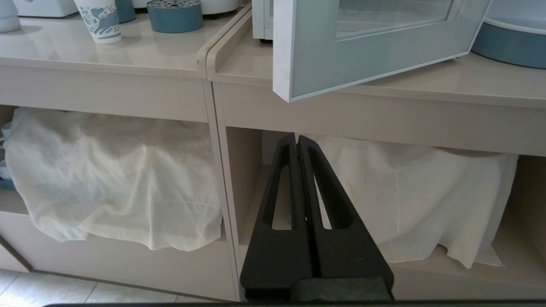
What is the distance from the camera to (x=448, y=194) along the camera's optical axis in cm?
65.1

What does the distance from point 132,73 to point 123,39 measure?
153 millimetres

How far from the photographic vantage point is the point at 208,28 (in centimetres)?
65.7

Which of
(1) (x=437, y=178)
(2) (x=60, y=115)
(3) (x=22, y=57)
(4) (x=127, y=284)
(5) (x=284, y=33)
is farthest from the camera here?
(4) (x=127, y=284)

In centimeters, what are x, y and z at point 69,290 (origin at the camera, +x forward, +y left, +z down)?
(107.1, 76.6, 51.7)

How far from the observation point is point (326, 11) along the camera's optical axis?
0.312m

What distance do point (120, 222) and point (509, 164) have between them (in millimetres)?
983

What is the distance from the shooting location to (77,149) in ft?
2.643

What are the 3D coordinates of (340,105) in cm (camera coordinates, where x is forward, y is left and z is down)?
(47.0, -11.0, -7.9)

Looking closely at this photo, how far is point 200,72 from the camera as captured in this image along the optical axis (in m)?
0.467

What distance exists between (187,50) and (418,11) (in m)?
0.405

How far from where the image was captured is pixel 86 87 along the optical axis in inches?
20.73

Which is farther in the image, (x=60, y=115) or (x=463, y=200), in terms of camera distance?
(x=60, y=115)

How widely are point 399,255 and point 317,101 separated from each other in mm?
511

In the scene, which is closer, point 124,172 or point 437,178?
point 437,178

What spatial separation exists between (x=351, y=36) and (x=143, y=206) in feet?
2.288

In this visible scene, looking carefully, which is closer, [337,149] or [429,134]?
[429,134]

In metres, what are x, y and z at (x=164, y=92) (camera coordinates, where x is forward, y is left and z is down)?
(0.509, 0.192, -0.109)

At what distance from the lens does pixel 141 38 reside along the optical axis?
603 mm

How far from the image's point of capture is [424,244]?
73.2cm

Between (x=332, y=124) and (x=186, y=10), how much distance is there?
404 mm

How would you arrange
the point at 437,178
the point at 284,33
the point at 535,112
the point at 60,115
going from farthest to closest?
the point at 60,115, the point at 437,178, the point at 535,112, the point at 284,33

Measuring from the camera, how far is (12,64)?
0.517m
